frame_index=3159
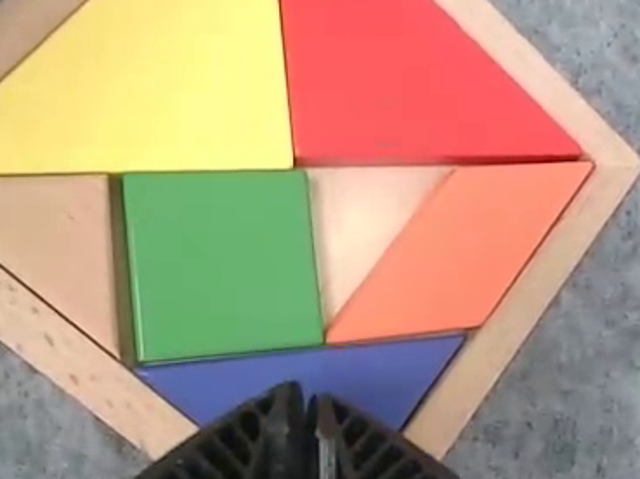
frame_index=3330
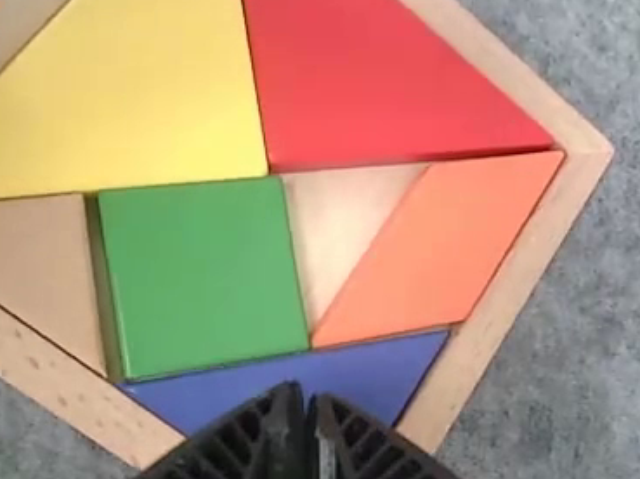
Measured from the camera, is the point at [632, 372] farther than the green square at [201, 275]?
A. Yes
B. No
A
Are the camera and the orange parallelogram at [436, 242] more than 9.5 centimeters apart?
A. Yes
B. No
A
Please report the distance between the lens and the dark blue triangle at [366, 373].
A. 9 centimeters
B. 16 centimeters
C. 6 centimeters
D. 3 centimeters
B
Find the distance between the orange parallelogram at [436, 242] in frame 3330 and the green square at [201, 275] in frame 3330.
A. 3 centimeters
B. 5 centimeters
B
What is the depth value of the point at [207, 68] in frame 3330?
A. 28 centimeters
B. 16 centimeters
B
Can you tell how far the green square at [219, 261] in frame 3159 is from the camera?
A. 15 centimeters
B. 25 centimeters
A
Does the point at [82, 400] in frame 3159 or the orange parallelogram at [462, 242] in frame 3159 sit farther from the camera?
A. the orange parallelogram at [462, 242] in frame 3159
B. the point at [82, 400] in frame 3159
A
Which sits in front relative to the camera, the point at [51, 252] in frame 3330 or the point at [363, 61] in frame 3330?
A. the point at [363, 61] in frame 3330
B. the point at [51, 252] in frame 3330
B
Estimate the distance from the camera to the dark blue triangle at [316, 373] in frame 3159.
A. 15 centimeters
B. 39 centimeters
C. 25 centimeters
A
